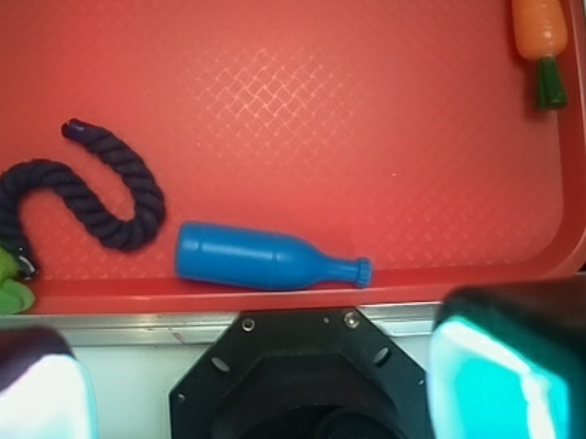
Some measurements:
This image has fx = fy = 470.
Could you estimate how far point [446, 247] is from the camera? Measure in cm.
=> 27.7 centimeters
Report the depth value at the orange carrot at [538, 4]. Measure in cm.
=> 26.3 centimeters
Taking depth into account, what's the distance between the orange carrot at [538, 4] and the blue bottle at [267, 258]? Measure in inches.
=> 8.4 inches
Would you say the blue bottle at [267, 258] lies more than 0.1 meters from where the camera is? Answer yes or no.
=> yes
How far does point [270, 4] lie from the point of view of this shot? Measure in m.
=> 0.266 meters
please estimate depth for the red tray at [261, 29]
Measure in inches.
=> 10.5 inches
